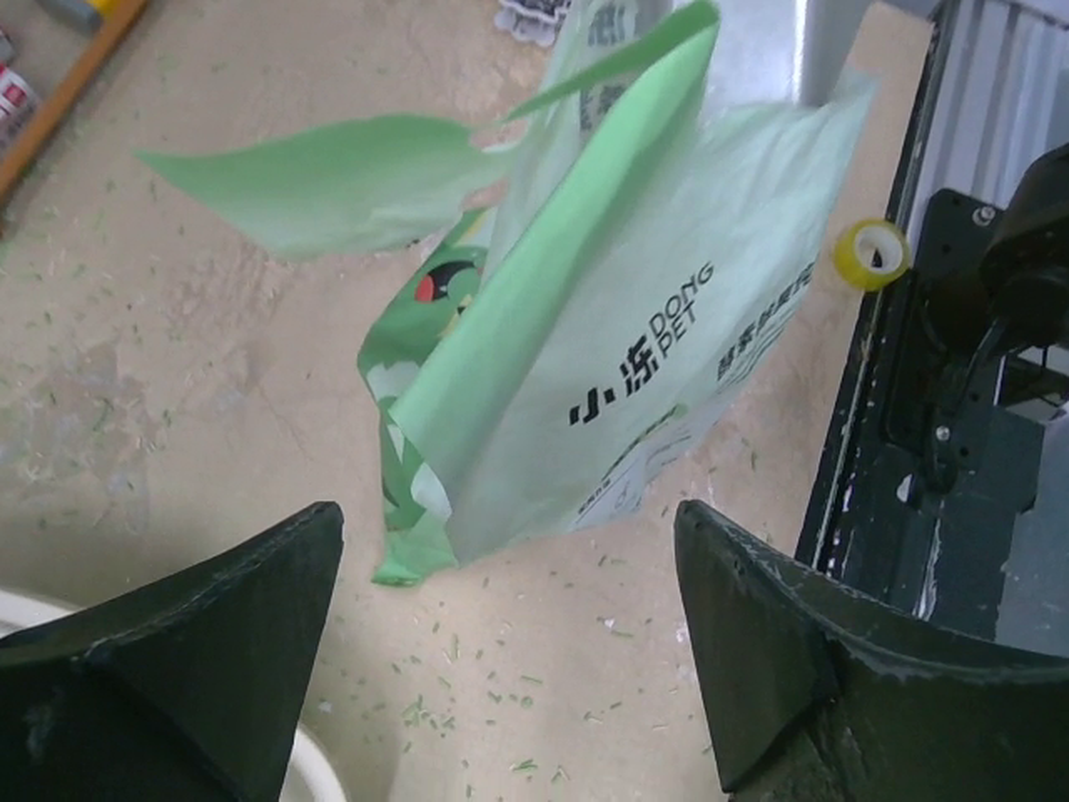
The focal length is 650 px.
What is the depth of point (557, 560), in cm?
38.7
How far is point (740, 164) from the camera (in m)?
0.187
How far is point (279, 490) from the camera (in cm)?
37.7
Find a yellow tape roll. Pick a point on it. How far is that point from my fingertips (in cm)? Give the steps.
Where the fingertips would meet: pixel (506, 516), depth ≈ 14.8 cm
Yellow tape roll: pixel (871, 254), depth ≈ 45.9 cm
Ahead = object depth − fingertip depth = 45.9 − 14.8 = 31.1 cm
Right of the fingertips ≈ 24.2 cm
Down from the fingertips ≈ -13.3 cm
Distance = √(ahead² + right² + down²) = √(31.1² + 24.2² + (-13.3)²) = 41.6 cm
